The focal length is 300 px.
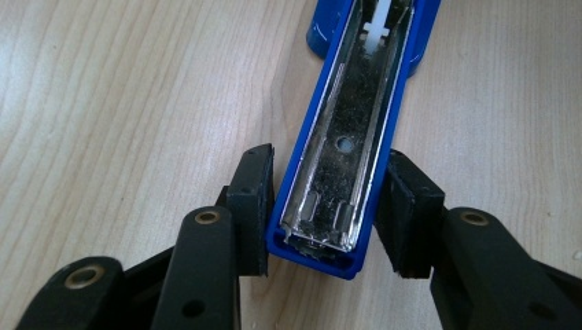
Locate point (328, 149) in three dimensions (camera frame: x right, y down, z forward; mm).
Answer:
(10, -4, 79)

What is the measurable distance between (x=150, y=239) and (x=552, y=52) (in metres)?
0.189

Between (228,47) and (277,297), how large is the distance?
0.103 m

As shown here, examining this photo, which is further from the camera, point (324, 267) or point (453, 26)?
point (453, 26)

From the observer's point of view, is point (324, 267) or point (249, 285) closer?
point (324, 267)

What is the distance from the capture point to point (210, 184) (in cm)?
11.4

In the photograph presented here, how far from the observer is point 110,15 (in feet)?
0.433

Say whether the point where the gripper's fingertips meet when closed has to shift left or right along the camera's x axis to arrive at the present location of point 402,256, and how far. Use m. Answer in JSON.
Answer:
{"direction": "right", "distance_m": 0.016}

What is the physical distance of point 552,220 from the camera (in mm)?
114

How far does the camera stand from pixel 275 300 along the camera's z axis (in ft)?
0.342

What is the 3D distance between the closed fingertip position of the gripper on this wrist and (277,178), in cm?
1.6

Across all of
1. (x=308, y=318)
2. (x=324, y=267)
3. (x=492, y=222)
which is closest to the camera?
(x=492, y=222)

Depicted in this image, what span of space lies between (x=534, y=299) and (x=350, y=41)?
7.5 centimetres

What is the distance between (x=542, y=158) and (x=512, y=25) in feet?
0.210

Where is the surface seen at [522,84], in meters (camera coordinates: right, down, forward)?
(0.101, -0.035, 0.129)

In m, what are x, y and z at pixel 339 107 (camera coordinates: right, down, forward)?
(0.013, -0.016, 0.082)

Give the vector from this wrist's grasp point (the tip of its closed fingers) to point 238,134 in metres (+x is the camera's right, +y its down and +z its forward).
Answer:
(-0.031, -0.014, 0.008)

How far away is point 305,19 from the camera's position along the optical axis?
134 mm

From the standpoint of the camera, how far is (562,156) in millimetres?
121

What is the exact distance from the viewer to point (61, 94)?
0.122 metres

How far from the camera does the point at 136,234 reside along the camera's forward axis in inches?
4.28

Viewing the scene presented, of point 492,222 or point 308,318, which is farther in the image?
point 308,318

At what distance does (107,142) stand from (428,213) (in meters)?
0.117

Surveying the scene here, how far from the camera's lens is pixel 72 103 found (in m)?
0.121

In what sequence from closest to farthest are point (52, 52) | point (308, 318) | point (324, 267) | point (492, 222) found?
point (492, 222)
point (324, 267)
point (308, 318)
point (52, 52)

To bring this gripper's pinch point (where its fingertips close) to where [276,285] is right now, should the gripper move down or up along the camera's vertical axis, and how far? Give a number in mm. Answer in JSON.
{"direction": "down", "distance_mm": 41}
